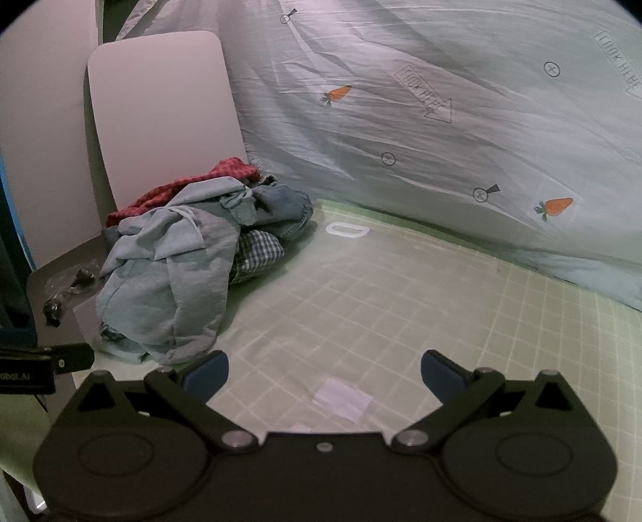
1. Please determine how far apart point (176, 356) and the white label located at (343, 400) are.
A. 364 millimeters B. 224 millimeters
B.
2. What's the camera depth reading for the white label located at (343, 400)?
A. 310 millimeters B. 168 millimeters
A.
3. I need to know which of point (355, 508) and point (337, 402) is farther from the camera.
A. point (337, 402) B. point (355, 508)
A.
